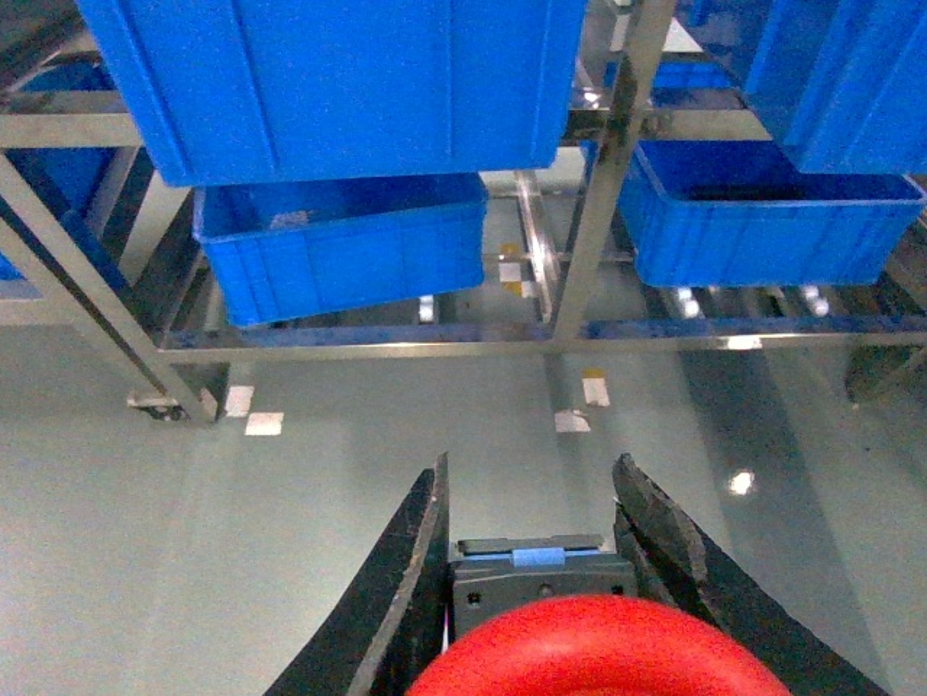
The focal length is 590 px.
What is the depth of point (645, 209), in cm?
96.9
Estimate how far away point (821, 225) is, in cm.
91.6
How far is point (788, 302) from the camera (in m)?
1.33
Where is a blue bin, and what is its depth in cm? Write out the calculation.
Pixel: (307, 247)
Opposite edges: (209, 257), (481, 239)
Apparent size = √((481 - 209)² + (257 - 239)²) = 273 px
Real size ≈ 39.8 cm
Depth = focal length × real size / apparent size = 590 × 39.8 / 273 = 86.0 cm
